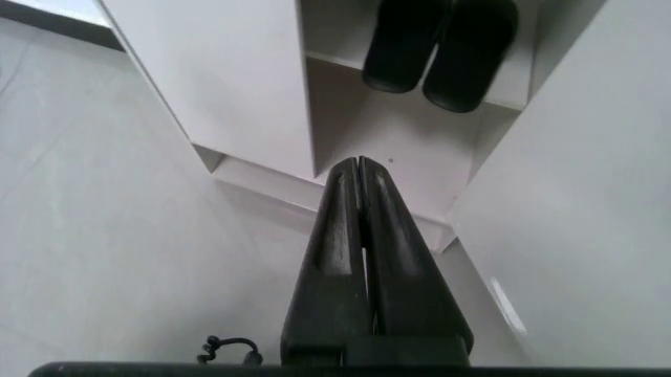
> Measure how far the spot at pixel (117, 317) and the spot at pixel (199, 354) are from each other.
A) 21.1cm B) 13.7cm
A
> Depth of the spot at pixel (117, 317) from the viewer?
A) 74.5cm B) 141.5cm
A
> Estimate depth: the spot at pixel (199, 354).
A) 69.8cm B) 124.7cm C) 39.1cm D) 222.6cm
A
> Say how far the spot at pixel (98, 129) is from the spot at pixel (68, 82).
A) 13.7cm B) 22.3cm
B
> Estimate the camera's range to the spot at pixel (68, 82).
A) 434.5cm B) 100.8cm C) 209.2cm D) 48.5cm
B
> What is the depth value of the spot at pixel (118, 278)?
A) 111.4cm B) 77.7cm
B
